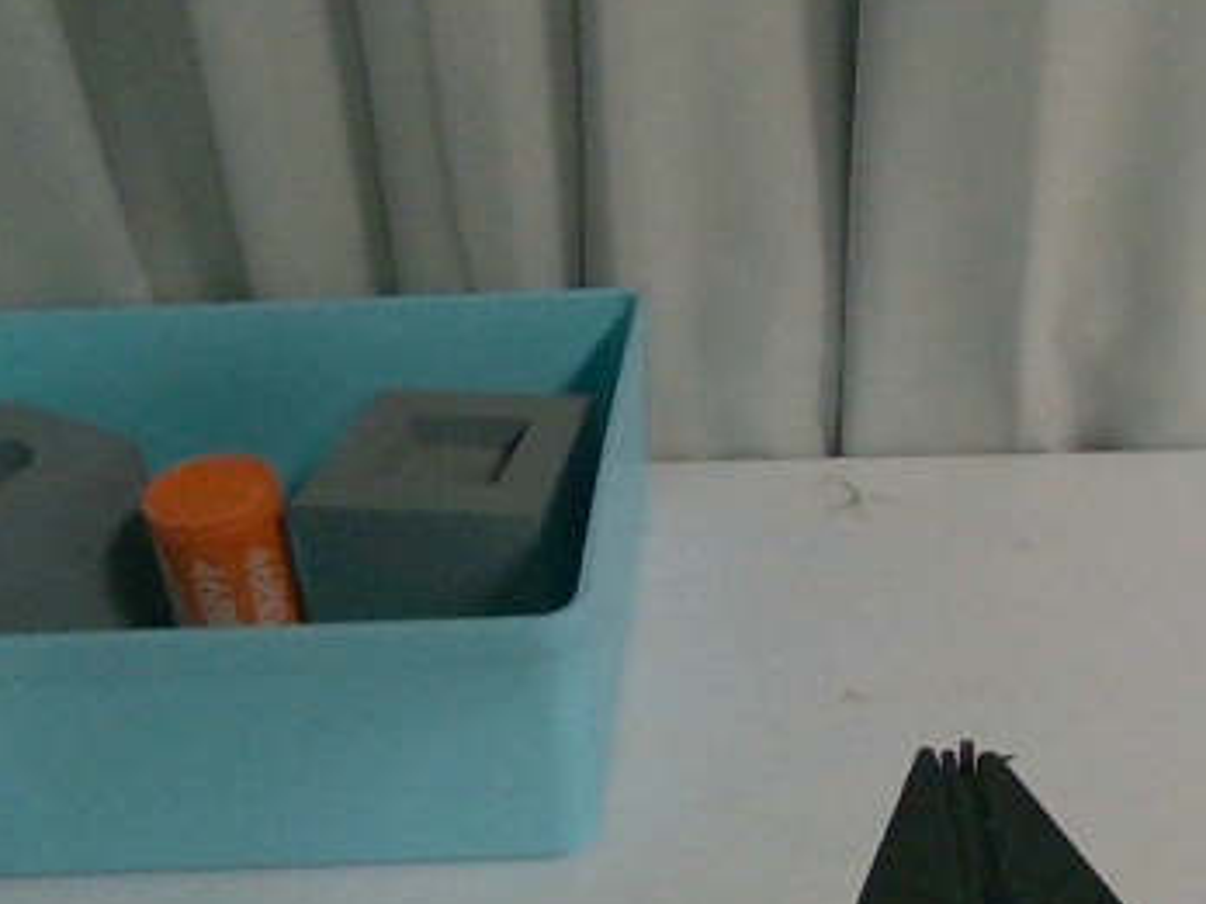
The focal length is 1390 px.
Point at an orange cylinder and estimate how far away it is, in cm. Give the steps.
Position in the image: (209, 507)
Edges: (161, 554), (287, 533)
Apparent span = sqrt((287 - 161)^2 + (554 - 533)^2) = 128 px
True span: about 4.2 cm
Depth = focal length * true span / apparent span = 1390 * 4.2 / 128 = 45.6 cm
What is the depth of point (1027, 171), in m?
0.58
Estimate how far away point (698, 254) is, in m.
0.61
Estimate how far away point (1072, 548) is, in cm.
60.9
